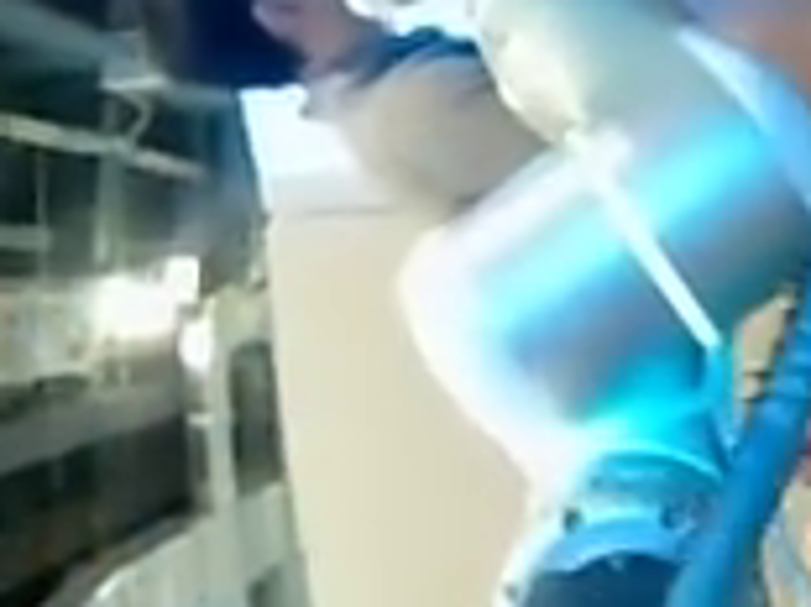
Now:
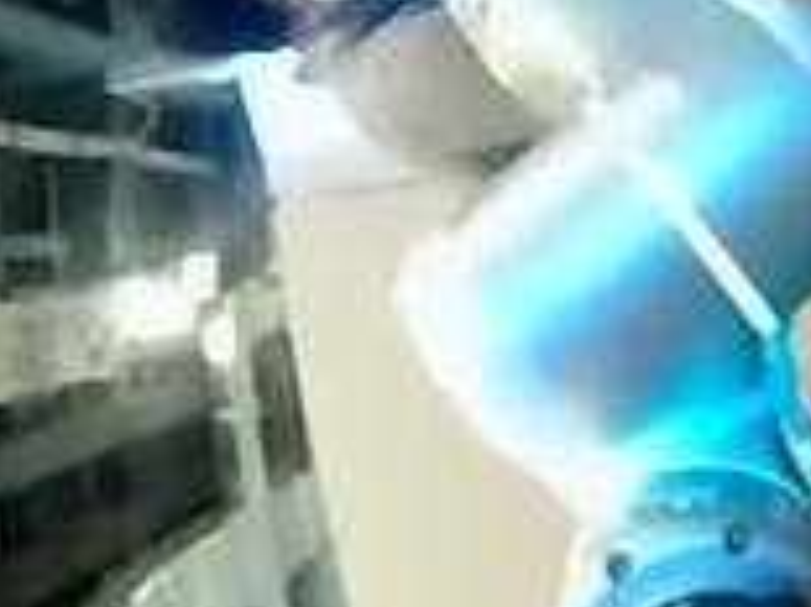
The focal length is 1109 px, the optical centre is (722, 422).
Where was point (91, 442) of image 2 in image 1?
[64, 437]
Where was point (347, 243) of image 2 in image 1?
[333, 261]
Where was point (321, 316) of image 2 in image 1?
[300, 333]
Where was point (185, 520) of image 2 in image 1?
[152, 521]
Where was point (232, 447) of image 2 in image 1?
[203, 452]
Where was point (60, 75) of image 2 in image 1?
[54, 68]
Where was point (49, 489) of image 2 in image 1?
[20, 481]
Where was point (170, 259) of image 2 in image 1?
[153, 260]
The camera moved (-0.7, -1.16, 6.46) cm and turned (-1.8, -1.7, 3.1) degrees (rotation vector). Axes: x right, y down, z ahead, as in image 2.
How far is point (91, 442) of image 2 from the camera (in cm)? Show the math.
Match in image 1: (64, 437)
Lens distortion: too large to triangulate
Estimated depth ≈ 482.4 cm
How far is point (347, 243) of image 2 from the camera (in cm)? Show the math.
Match in image 1: (333, 261)
Lens distortion: too large to triangulate
Estimated depth ≈ 223.1 cm
